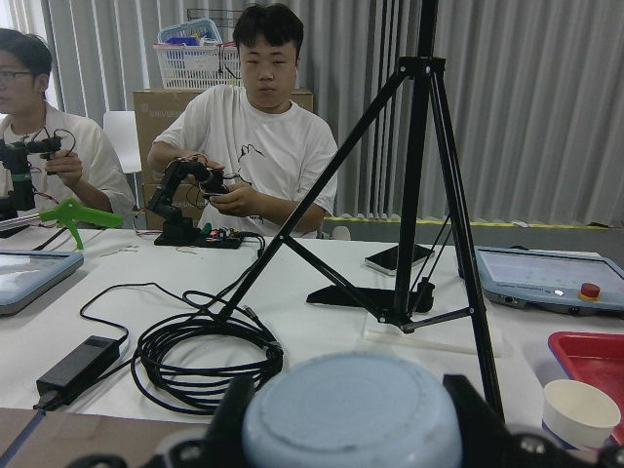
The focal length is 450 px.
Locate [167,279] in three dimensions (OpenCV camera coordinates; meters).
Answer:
(-0.289, 0.089, 0.894)

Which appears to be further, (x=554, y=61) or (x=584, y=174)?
(x=584, y=174)

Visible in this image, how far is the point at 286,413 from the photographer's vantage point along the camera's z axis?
12.0 cm

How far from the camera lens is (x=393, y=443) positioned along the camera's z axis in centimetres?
10.5

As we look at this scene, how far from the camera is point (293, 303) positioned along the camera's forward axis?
0.816 meters

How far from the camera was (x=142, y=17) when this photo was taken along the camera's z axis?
9.841ft

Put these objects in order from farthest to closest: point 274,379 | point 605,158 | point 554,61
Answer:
point 605,158 > point 554,61 > point 274,379

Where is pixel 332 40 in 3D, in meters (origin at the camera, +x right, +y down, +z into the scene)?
(0.125, -1.287, 3.016)

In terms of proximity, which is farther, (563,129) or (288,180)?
(563,129)

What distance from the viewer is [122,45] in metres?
3.069

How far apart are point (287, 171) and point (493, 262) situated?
2.403 feet

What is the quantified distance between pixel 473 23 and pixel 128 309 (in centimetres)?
293.8

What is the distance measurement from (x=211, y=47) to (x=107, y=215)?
163.1cm

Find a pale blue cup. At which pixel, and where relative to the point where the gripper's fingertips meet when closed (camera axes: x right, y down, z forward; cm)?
[350, 409], offset (-0.2, -1.2, -4.2)

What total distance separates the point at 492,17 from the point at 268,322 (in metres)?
2.907

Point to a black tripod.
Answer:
(419, 194)

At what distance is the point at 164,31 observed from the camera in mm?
2379

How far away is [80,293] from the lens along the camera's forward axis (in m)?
0.832

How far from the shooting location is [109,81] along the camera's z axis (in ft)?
10.357
